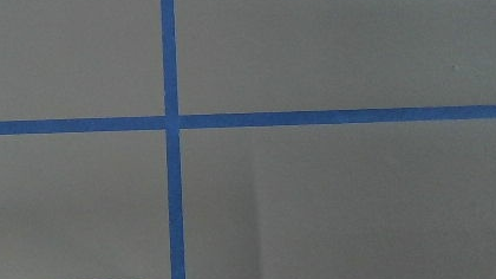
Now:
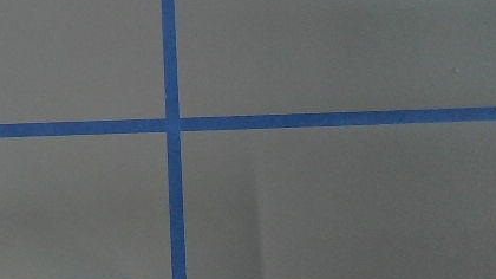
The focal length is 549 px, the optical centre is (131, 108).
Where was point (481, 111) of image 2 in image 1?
[480, 109]
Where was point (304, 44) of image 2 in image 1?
[303, 41]
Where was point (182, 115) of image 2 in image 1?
[181, 112]
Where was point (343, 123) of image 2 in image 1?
[342, 121]
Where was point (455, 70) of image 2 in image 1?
[454, 68]
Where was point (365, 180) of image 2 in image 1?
[364, 177]
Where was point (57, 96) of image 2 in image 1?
[56, 93]
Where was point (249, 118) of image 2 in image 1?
[249, 116]
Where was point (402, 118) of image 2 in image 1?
[401, 116]
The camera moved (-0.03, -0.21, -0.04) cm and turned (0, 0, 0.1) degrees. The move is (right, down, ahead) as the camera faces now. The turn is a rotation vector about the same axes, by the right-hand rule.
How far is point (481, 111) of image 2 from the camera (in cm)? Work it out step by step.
In image 1: (480, 109)
Lens distortion: small
With the camera's turn undone = (480, 109) rotated by (0, 0, -0.1) degrees = (480, 108)
Parallax in y = 108 - 111 = -3 px, too small to triangulate
Estimated depth ≈ 39.4 cm
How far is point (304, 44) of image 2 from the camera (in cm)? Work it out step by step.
In image 1: (303, 41)
Lens distortion: small
With the camera's turn undone = (303, 41) rotated by (0, 0, -0.1) degrees = (303, 41)
Parallax in y = 41 - 44 = -3 px, too small to triangulate
Estimated depth ≈ 40.4 cm
